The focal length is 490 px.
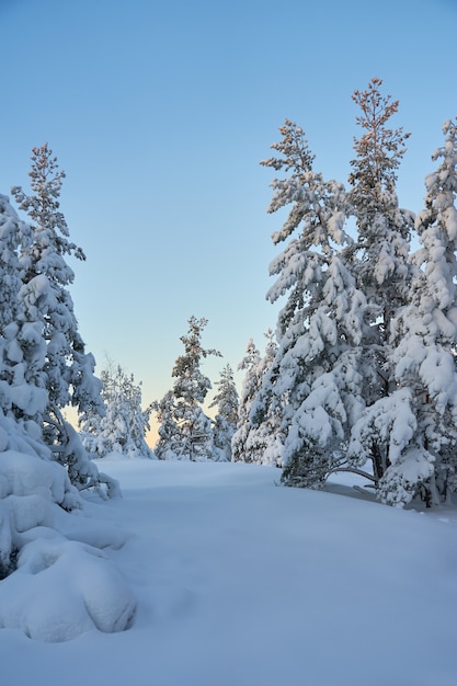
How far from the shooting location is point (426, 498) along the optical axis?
37.0 ft

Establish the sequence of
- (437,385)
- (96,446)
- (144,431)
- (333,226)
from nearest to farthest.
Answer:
1. (437,385)
2. (333,226)
3. (96,446)
4. (144,431)

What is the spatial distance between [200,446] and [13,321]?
2231cm

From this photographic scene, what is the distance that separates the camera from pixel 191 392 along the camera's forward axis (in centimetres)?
3206

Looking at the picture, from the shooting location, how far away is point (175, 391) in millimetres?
32344

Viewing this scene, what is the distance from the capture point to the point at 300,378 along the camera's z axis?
12.8 metres

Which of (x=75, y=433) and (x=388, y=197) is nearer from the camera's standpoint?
(x=75, y=433)

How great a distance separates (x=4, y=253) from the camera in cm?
1042

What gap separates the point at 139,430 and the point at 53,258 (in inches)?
1014

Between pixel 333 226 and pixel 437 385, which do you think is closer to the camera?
pixel 437 385

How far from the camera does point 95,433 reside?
38.1 m

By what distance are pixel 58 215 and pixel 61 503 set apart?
9.74 meters

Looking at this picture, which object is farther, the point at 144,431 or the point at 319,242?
the point at 144,431

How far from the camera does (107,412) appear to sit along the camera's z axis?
119 ft

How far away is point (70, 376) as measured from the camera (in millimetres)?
13508

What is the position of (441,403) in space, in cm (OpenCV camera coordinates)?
(417, 119, 953)

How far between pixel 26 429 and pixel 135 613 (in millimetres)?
6775

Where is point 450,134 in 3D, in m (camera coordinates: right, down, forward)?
(5.10, -4.79, 11.13)

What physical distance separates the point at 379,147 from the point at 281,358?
6921mm

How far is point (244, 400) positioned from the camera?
27.3 m

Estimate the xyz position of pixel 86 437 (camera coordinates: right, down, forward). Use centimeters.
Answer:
(-957, 637, 3262)

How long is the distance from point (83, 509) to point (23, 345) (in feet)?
16.7

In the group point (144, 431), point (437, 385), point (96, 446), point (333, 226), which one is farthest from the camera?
point (144, 431)
